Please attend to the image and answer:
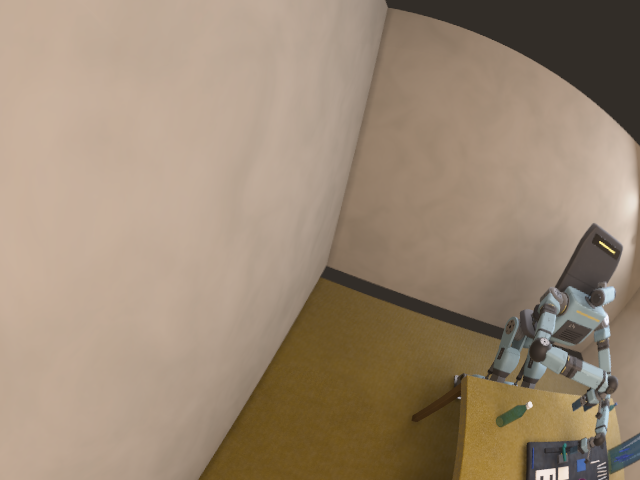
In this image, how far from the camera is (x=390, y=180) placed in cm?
198.9

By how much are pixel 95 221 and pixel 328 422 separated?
1.717 m

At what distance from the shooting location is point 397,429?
4.477ft

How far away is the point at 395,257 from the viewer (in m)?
2.341

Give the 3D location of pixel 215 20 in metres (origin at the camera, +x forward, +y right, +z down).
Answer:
(0.294, -0.183, -0.383)

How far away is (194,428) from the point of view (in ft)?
2.414

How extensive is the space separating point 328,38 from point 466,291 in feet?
8.056

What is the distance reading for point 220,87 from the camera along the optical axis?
1.312 ft

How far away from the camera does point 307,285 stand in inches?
80.12

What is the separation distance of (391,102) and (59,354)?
6.958 ft

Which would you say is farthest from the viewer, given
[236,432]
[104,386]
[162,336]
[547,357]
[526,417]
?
[236,432]

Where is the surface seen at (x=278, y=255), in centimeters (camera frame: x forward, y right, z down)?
(109.8, -18.3, 6.8)

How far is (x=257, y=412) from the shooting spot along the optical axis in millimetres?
1353

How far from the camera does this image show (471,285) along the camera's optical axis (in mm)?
2178

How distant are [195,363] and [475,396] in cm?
126.9

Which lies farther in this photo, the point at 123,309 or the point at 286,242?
the point at 286,242

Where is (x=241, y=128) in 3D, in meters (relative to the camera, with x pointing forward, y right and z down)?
(0.524, -0.181, -0.258)

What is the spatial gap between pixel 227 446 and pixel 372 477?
93.3 centimetres

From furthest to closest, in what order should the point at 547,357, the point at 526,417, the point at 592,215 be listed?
the point at 592,215, the point at 526,417, the point at 547,357

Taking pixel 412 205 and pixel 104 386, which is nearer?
pixel 104 386

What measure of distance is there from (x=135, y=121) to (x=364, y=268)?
95.45 inches

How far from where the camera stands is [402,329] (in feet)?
7.013

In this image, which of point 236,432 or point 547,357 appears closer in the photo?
point 547,357
